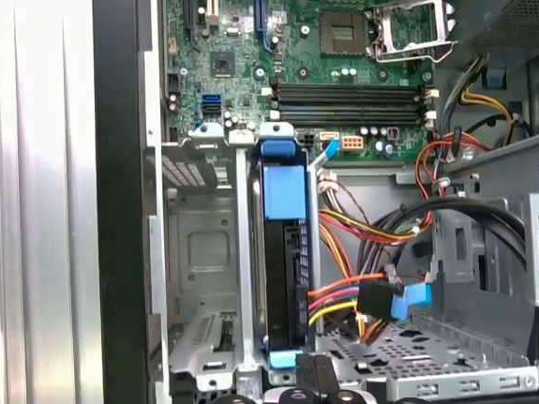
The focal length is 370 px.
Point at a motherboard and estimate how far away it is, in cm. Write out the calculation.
Pixel: (250, 63)
Edges: (166, 81), (432, 81)
Apparent span = 432 - 166 = 266 px
Actual span ≈ 24.9 cm
Depth = focal length * actual span / apparent span = 370 * 24.9 / 266 = 34.6 cm
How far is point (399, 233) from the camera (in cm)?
29.4
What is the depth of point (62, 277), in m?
0.330
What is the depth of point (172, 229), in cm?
33.9
